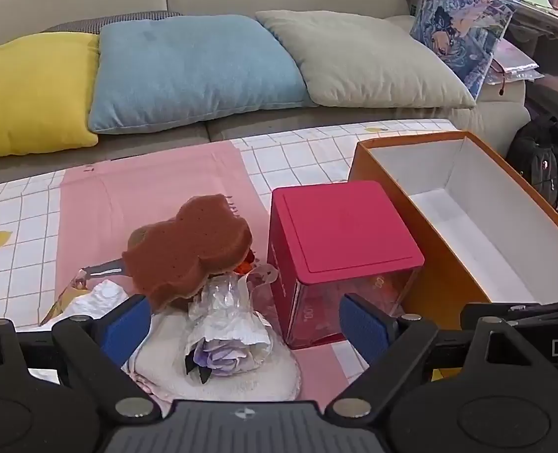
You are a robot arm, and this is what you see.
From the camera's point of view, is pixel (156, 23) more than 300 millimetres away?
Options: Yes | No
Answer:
Yes
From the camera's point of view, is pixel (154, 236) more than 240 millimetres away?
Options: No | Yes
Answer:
Yes
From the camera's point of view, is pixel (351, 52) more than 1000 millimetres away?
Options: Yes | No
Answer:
No
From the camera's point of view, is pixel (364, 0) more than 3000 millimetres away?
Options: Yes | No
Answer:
No
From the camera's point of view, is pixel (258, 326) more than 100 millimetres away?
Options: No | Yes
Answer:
Yes
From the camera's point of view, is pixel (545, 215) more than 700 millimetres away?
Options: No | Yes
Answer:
No
